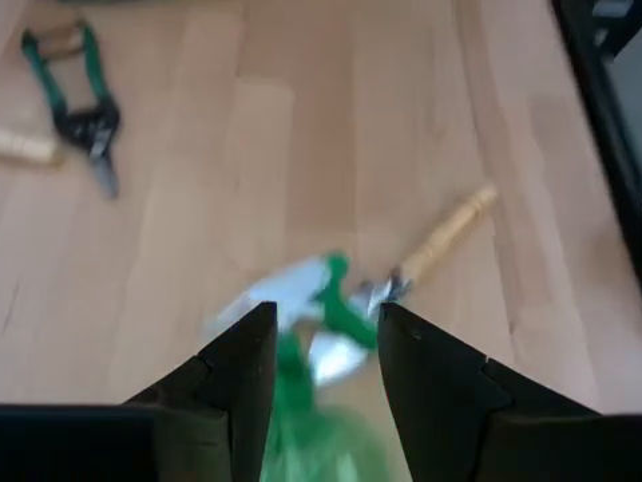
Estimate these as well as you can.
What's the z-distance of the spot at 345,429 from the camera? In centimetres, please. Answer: 19.1 centimetres
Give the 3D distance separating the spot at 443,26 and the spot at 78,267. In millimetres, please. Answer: 361 millimetres
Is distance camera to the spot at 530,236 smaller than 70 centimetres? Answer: yes
